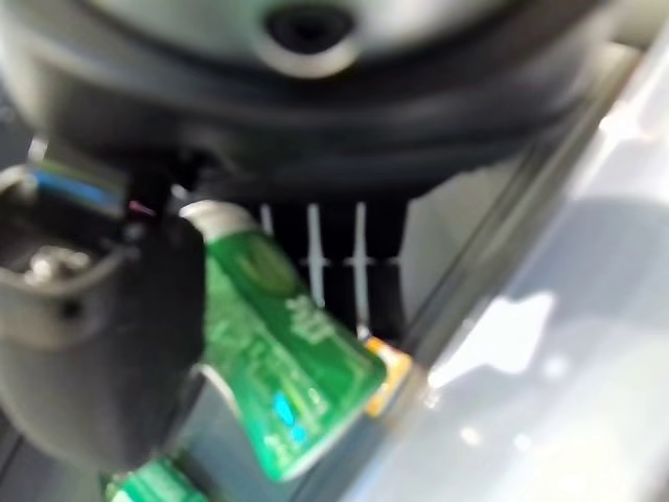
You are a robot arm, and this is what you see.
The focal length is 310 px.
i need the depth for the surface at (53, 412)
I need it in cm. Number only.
7.7

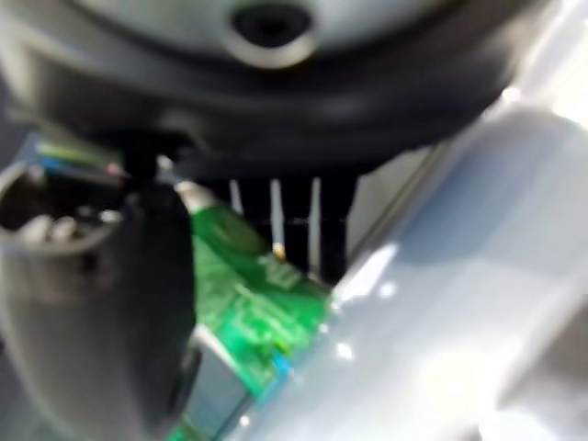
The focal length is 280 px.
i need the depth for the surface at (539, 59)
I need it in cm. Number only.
9.2

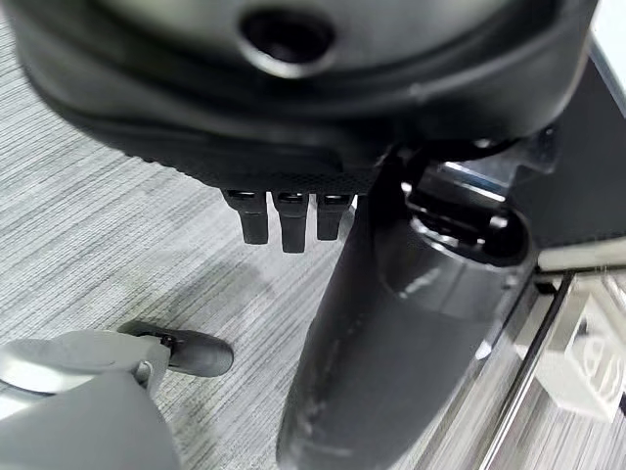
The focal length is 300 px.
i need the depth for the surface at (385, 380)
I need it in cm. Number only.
8.7

